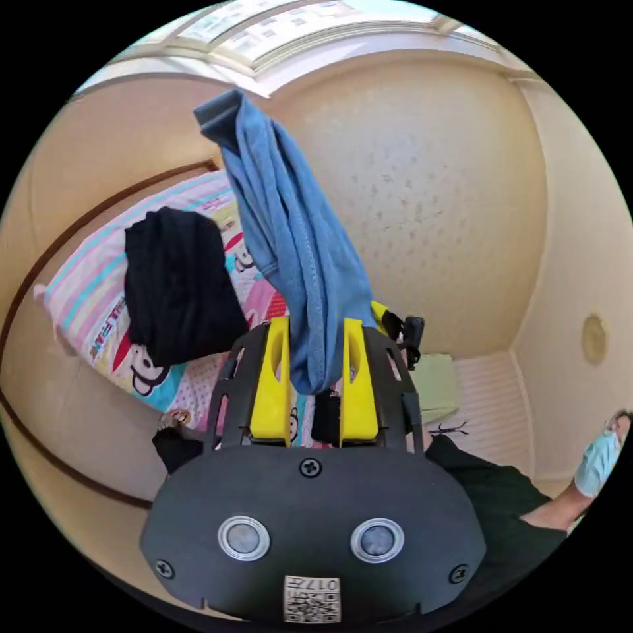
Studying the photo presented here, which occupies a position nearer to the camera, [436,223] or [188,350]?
[188,350]

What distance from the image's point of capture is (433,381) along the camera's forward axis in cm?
234.0

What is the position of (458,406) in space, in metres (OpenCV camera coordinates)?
(2.059, 1.247, 2.164)

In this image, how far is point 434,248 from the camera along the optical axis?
150.0 cm

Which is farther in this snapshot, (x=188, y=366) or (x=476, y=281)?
(x=476, y=281)

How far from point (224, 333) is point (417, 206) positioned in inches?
66.42

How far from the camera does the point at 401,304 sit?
207.2 centimetres

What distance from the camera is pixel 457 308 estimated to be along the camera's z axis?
6.310 ft

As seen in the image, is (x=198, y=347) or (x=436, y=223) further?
(x=436, y=223)

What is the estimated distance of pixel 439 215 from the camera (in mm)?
1264

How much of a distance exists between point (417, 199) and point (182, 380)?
185.9 centimetres

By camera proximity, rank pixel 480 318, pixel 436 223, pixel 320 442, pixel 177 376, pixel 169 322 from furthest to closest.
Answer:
1. pixel 480 318
2. pixel 436 223
3. pixel 320 442
4. pixel 177 376
5. pixel 169 322

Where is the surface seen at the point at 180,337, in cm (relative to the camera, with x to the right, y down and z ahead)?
(-27.0, 2.7, 29.8)

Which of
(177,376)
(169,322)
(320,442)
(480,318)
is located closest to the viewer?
(169,322)

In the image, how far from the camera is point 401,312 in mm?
2148

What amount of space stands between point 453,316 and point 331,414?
2019 millimetres

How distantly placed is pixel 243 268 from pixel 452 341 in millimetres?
2848

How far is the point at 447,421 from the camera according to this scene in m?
2.124

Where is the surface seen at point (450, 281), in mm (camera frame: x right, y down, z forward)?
(1397, -453, 1701)

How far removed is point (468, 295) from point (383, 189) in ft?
5.044

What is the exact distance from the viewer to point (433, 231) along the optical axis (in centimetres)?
138.0

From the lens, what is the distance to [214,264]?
0.360 meters

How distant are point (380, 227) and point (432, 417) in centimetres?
249.8
